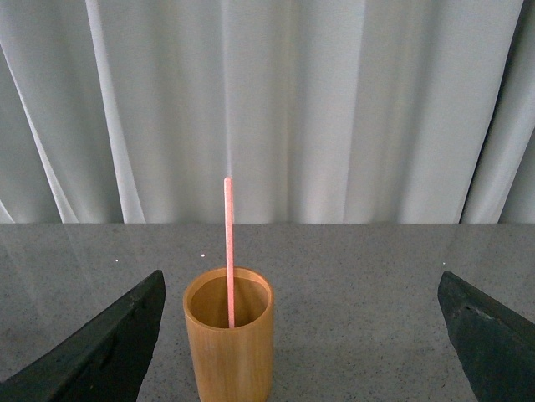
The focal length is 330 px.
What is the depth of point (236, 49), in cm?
47.8
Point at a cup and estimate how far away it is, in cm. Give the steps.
Location: (232, 358)
Edge pixels: (188, 334), (272, 334)
Apparent size = 272 − 188 = 84 px
Physical size ≈ 7.5 cm
Distance = focal length × physical size ÷ apparent size = 330 × 7.5 ÷ 84 = 29.5 cm
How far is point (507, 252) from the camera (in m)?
0.561
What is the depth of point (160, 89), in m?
0.524
